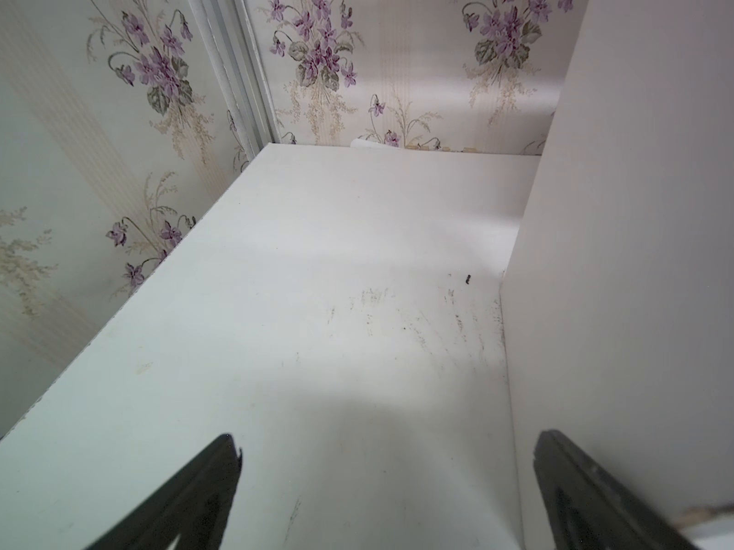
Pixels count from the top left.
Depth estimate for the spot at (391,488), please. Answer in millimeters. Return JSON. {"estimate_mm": 158}
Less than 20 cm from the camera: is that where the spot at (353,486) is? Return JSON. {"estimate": true}
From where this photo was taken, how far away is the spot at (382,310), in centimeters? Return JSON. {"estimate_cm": 23.0}
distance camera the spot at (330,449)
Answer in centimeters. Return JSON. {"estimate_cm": 17.3}
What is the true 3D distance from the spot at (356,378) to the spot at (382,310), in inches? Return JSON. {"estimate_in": 2.1}
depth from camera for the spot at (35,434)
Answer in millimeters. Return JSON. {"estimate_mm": 199}
